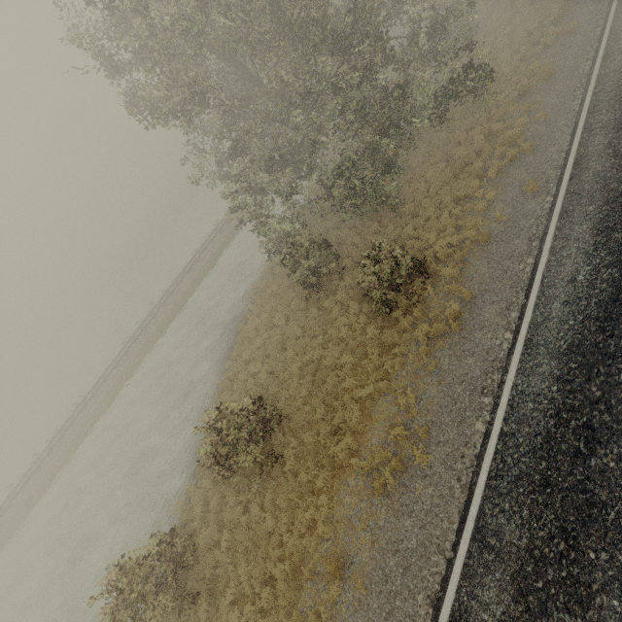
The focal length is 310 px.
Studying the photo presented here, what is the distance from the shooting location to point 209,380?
63.3ft

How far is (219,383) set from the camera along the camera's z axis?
56.2 ft

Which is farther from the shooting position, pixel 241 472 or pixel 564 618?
pixel 241 472

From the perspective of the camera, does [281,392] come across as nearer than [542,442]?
No

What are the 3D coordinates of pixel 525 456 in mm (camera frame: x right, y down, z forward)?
(5173, 3508, 7508)

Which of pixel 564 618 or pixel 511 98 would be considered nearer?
pixel 564 618

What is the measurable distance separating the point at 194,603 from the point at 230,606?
1.83 meters

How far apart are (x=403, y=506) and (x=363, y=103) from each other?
14068mm

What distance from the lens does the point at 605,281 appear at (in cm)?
858

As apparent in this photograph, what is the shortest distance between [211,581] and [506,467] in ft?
35.5

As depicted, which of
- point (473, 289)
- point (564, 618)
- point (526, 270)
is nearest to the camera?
point (564, 618)

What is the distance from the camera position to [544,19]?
717 inches

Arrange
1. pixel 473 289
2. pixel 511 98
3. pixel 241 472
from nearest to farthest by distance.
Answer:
pixel 473 289 < pixel 241 472 < pixel 511 98

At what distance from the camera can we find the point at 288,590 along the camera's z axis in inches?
352

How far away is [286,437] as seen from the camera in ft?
41.3

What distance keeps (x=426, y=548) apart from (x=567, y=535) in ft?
10.1

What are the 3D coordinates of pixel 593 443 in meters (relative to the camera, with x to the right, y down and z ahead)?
(6.24, 2.93, 6.88)

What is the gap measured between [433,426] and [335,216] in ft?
49.2

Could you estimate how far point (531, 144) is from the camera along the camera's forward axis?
13.3 metres

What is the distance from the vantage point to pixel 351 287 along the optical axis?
1570 cm
